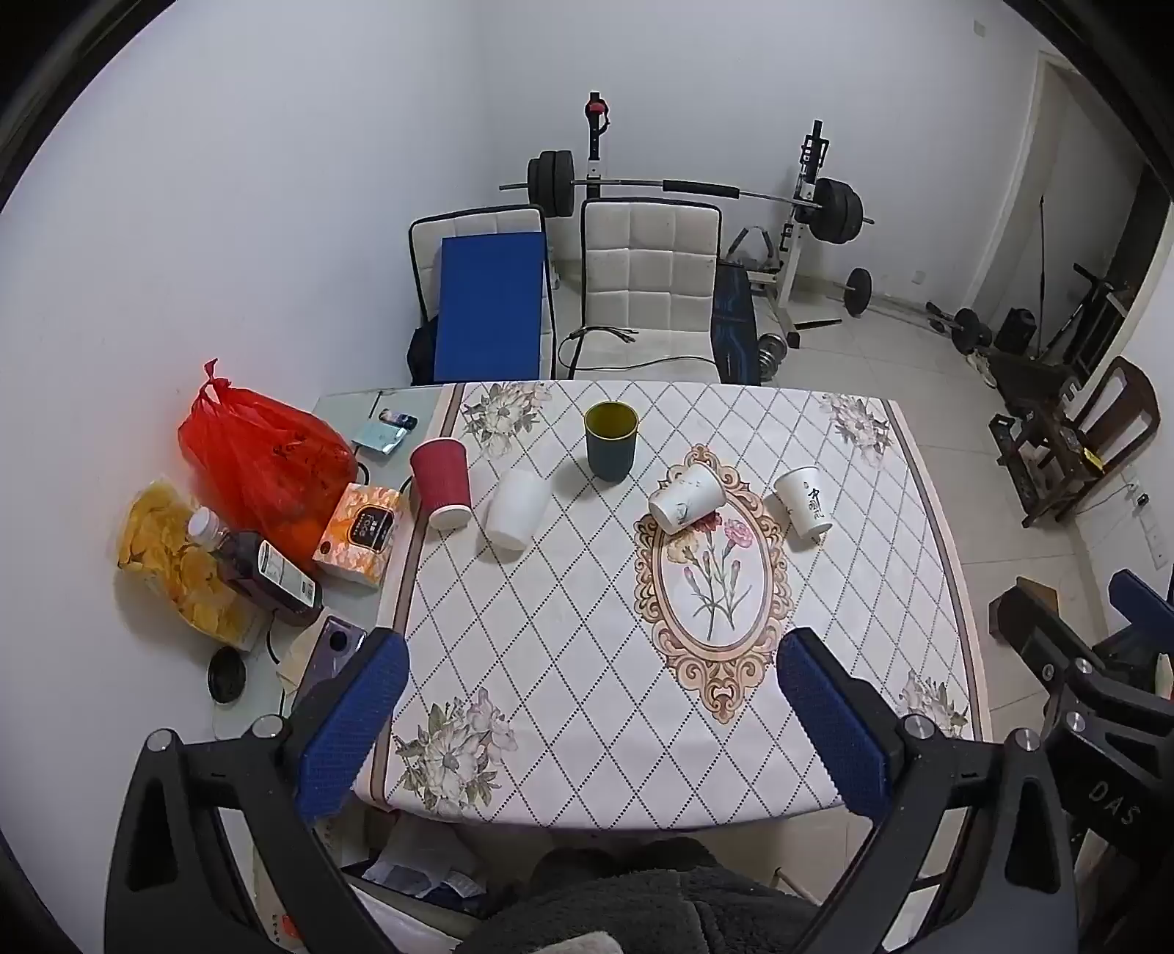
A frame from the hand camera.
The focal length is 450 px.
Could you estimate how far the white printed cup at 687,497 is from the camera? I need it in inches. 22.6
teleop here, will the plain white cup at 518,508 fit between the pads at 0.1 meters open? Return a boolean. True
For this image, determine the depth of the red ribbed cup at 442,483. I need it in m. 0.589
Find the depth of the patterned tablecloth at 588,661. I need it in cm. 52.0
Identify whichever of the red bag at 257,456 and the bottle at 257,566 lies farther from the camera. red bag
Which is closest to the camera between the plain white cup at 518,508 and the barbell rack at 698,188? plain white cup
